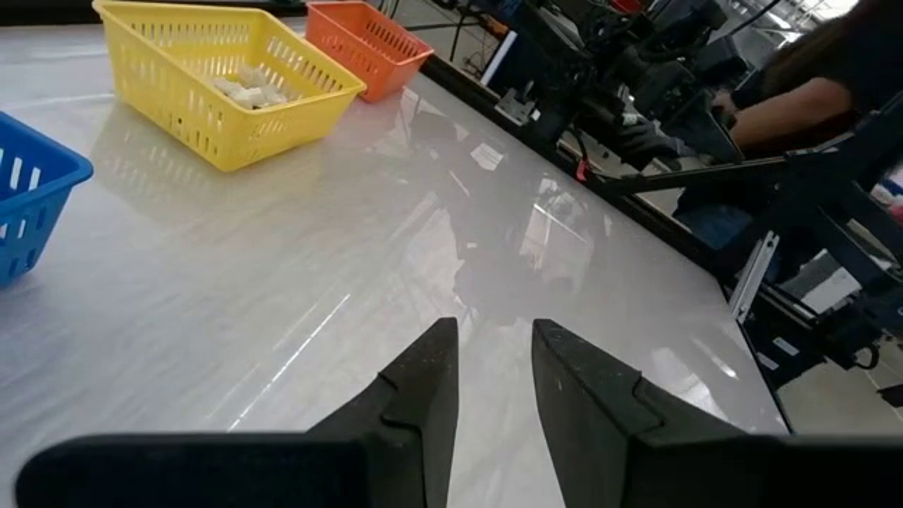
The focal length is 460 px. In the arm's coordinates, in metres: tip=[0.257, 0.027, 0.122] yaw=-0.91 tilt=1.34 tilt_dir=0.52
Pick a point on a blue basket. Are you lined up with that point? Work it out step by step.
Blue basket: at (43, 168)
Spot straight below the gripper: below the picture
Error right in the picture ≈ -0.150 m
Error up in the picture ≈ 0.084 m
Picture right, in the arm's axes = (cos(yaw), sin(yaw)) = (cos(-0.91), sin(-0.91)) = (0.614, -0.790)
Picture up, in the arm's axes = (-sin(yaw), cos(yaw)) = (0.790, 0.614)
Move = error right × picture right + error up × picture up = -0.150 × (0.614, -0.790) + 0.084 × (0.790, 0.614) = (-0.026, 0.170) m
Target = tip + move = (0.257, 0.027) + (-0.026, 0.170) = (0.231, 0.197) m
Length of the move = √((-0.026)² + 0.170²) = 0.172 m
Lined up (within 0.02 m)? 0.172 ≥ 0.02, so no
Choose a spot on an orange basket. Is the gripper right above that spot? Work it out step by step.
Orange basket: at (377, 54)
Spot straight below the gripper: below the picture
Error right in the picture ≈ -0.068 m
Error up in the picture ≈ 0.424 m
Picture right, in the arm's axes = (cos(yaw), sin(yaw)) = (cos(-0.91), sin(-0.91)) = (0.614, -0.790)
Picture up, in the arm's axes = (-sin(yaw), cos(yaw)) = (0.790, 0.614)
Move = error right × picture right + error up × picture up = -0.068 × (0.614, -0.790) + 0.424 × (0.790, 0.614) = (0.293, 0.314) m
Target = tip + move = (0.257, 0.027) + (0.293, 0.314) = (0.550, 0.341) m
Length of the move = √(0.293² + 0.314²) = 0.429 m
Lined up (within 0.02 m)? 0.429 ≥ 0.02, so no
